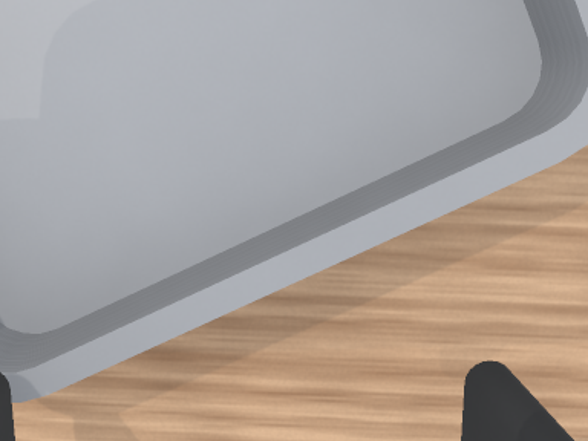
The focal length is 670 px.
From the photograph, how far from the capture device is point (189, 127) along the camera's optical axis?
0.123 metres

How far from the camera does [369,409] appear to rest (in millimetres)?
145

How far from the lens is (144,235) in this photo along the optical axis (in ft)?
0.418

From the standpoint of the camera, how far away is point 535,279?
0.141 metres

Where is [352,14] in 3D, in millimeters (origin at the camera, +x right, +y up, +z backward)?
(10, 37, -122)

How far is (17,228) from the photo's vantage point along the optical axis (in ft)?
0.408

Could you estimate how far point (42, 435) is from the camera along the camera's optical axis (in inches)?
5.45

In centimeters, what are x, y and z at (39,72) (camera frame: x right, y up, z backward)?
(-4.7, 2.7, -11.8)

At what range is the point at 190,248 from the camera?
12.9cm

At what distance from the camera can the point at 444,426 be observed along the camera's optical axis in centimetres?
14.7

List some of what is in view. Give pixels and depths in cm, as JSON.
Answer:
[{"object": "tray", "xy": [156, 68], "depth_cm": 12.0}]
